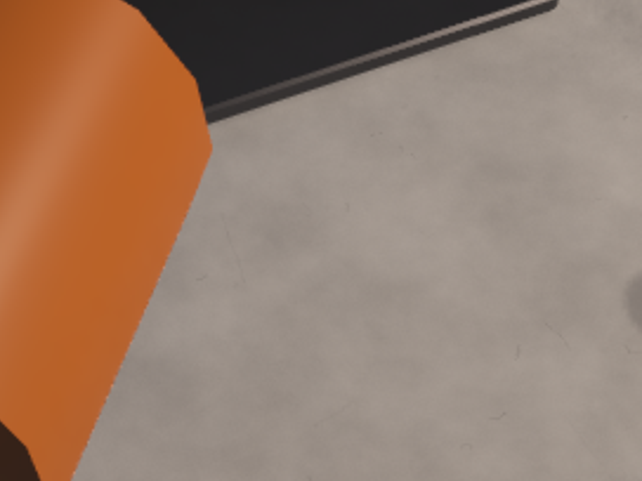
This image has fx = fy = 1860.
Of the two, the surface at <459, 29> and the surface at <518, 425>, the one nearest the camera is the surface at <518, 425>.
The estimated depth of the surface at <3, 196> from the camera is 34.1 cm.
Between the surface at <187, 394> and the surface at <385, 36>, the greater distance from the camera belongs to the surface at <385, 36>.
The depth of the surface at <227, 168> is 88.2 cm.
